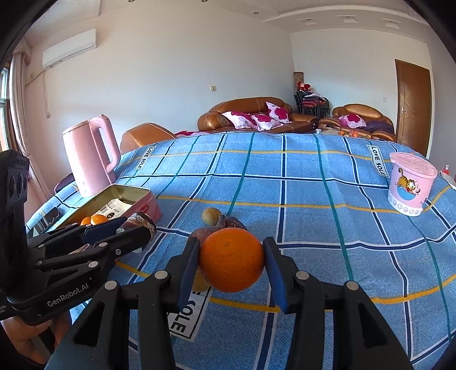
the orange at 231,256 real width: 0.041m.
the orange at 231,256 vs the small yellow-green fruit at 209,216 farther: The small yellow-green fruit.
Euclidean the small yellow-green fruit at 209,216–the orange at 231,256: 0.132m.
